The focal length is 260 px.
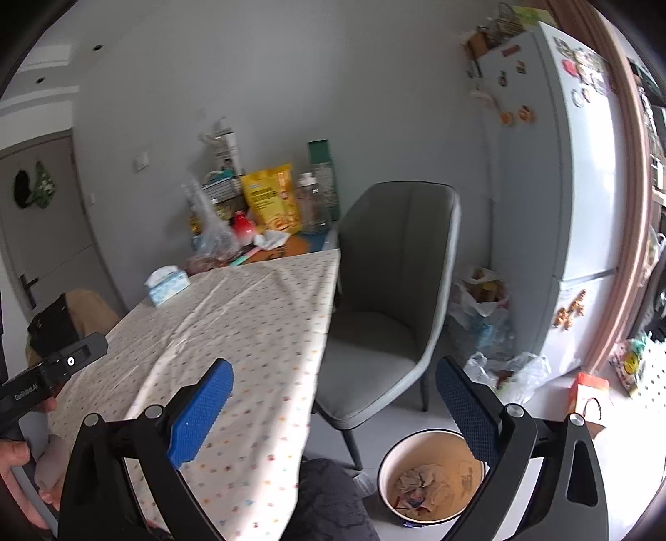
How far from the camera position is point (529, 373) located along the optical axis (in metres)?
0.68

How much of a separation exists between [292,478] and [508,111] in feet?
3.85

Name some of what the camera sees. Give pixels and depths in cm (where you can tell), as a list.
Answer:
- fridge (565, 199)
- round waste bin (432, 478): 54.3 cm
- grey chair (387, 300): 90.3 cm

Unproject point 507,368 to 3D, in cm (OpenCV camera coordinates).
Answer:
(73.2, 35.2, 85.3)

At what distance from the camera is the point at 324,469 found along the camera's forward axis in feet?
1.21

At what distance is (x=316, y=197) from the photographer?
0.90m

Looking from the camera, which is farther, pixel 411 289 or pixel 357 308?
pixel 357 308

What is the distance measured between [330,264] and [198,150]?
3.296 feet

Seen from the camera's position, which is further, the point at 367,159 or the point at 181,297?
the point at 367,159

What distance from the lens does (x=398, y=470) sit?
0.55m

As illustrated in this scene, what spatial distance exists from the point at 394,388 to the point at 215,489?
1.763ft

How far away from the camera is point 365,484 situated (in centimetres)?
73.0

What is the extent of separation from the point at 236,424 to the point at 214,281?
550mm

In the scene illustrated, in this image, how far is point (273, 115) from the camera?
0.95 metres

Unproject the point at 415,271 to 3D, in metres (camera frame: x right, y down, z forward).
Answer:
(0.249, -0.040, 0.747)

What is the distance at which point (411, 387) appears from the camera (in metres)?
1.09

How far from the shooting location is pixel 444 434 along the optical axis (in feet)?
1.62

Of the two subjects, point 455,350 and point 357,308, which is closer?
point 357,308
